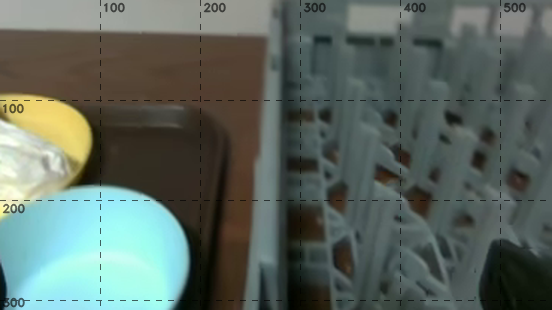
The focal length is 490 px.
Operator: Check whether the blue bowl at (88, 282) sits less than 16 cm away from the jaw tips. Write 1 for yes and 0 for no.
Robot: 0
